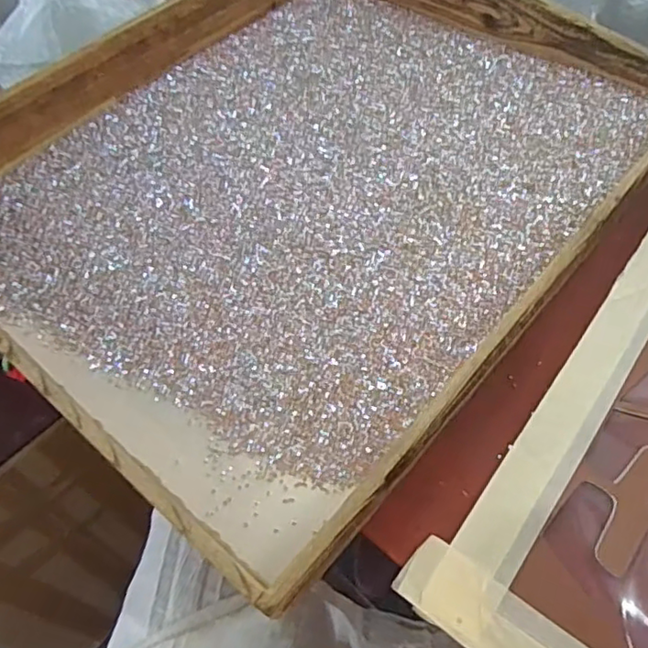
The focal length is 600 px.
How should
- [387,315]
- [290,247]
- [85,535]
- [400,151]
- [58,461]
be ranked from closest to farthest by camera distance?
[387,315]
[290,247]
[400,151]
[58,461]
[85,535]

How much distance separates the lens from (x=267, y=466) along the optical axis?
489mm

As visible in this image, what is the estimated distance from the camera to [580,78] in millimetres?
723

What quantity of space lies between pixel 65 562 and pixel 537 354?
736 mm

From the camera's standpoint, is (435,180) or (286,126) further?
(286,126)

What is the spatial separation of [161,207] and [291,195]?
14.2 centimetres

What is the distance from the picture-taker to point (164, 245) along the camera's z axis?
63.8cm

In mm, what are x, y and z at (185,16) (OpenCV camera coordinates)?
(-177, -397, 795)

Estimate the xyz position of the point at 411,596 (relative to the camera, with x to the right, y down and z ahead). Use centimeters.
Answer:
(6.4, 19.4, 42.7)

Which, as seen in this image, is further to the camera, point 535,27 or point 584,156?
point 535,27

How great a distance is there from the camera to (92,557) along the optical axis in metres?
0.920

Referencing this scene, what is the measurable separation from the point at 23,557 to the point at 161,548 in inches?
15.08

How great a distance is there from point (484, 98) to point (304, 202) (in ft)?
0.876

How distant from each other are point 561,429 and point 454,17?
2.000 ft

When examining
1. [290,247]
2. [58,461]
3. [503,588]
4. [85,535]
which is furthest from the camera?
[85,535]

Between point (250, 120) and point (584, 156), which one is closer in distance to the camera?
point (584, 156)

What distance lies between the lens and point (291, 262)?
0.611m

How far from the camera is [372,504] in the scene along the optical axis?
0.452 m

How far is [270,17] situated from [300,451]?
2.156 ft

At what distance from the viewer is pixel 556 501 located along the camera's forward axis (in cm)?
45.6

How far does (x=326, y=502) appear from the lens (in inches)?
18.49

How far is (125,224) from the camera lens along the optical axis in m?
0.659

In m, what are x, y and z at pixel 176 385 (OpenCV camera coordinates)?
(-0.130, 0.054, 0.544)
